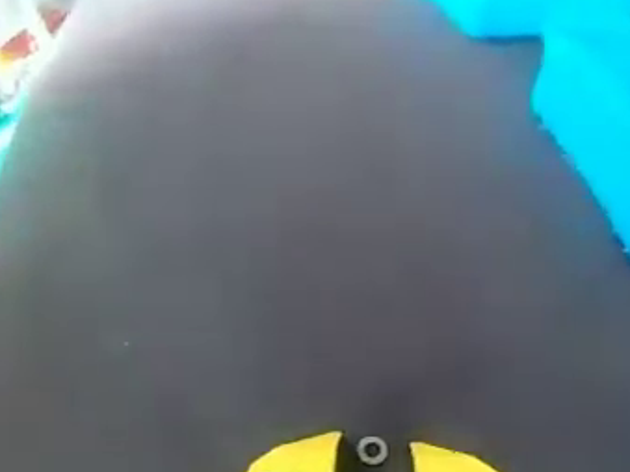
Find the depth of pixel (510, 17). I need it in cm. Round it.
About 20 centimetres.
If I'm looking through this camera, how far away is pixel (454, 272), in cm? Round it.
14 centimetres or so.
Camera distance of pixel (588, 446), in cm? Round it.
The camera is 10 centimetres from pixel (588, 446).
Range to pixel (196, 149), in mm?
That's 192 millimetres.
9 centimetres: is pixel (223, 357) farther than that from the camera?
yes
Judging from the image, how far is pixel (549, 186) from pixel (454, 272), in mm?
Best guess: 65 millimetres.
